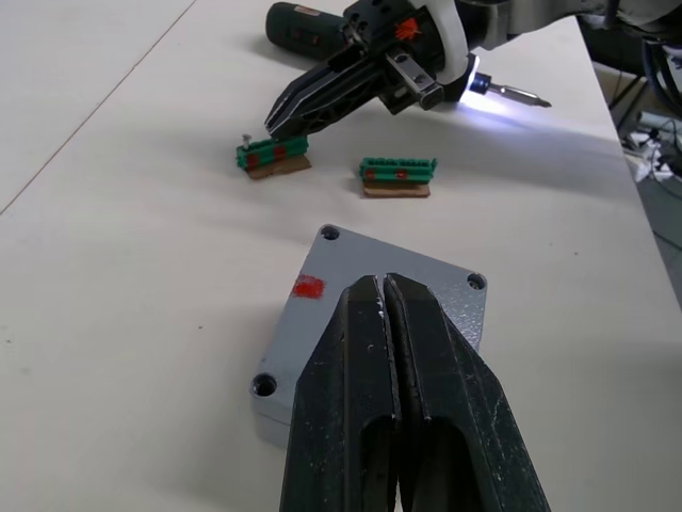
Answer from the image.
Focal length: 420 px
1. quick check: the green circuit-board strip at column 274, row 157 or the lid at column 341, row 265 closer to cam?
Looking at the green circuit-board strip at column 274, row 157 and the lid at column 341, row 265, the camera sits closer to the lid.
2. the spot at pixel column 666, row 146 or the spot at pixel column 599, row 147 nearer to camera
Of the spot at pixel column 666, row 146 and the spot at pixel column 599, row 147, the camera is closer to the spot at pixel column 599, row 147.
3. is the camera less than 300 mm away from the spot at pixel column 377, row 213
Yes
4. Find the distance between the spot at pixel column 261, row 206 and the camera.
The z-distance from the camera to the spot at pixel column 261, row 206 is 235 mm.
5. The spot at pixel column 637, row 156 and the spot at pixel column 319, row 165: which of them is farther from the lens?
Of the spot at pixel column 637, row 156 and the spot at pixel column 319, row 165, the one farther from the camera is the spot at pixel column 637, row 156.
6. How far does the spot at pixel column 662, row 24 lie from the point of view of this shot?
The spot at pixel column 662, row 24 has a depth from the camera of 232 mm.
